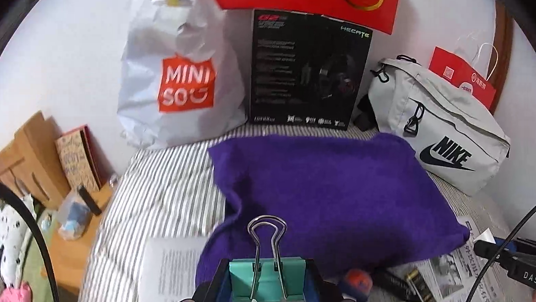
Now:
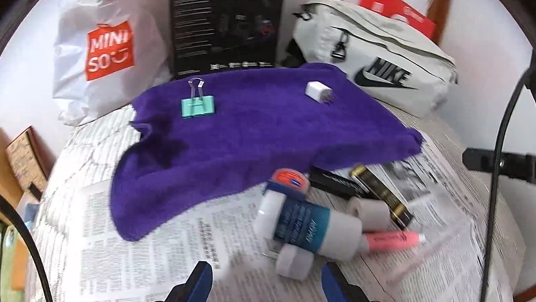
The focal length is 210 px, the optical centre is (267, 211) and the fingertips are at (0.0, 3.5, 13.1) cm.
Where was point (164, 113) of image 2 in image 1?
[245, 172]
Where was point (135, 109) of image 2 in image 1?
[212, 158]
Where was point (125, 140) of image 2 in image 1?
[200, 191]
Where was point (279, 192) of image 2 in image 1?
[350, 295]
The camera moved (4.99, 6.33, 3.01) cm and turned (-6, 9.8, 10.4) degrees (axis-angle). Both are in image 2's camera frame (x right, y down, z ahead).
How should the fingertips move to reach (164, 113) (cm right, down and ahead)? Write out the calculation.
Match in image 1: (245, 172)
Lens distortion: too large to triangulate
Depth ~ 23.7 cm
Right of the camera ~ -14.0 cm
Down from the camera ~ -13.4 cm
From the fingertips = (right, down, depth) - fingertips = (-14.0, -13.4, 23.7) - (0.0, 3.5, 13.1) = (-14.0, -16.9, 10.6) cm
Between the fingers? no
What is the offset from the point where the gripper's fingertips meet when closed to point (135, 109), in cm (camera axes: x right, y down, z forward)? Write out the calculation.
Match in image 1: (212, 158)
Lens distortion: too large to triangulate
Depth ~ 22.1 cm
Right of the camera ~ -18.1 cm
Down from the camera ~ -14.1 cm
From the fingertips = (right, down, depth) - fingertips = (-18.1, -14.1, 22.1) - (0.0, 3.5, 13.1) = (-18.1, -17.6, 9.0) cm
Between the fingers? no
